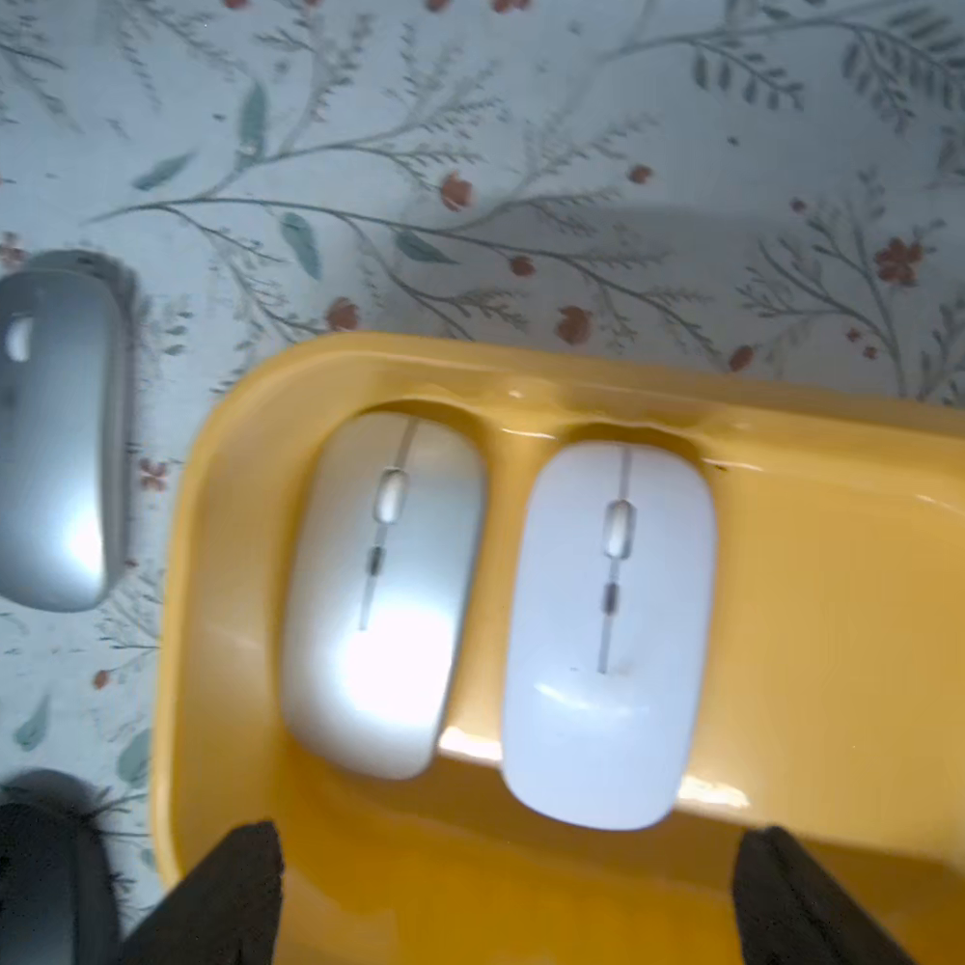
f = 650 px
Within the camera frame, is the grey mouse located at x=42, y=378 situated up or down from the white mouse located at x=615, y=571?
up

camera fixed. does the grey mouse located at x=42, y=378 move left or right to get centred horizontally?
right

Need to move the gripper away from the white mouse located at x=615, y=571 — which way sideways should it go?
left

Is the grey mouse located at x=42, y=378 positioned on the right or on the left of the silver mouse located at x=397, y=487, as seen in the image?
left

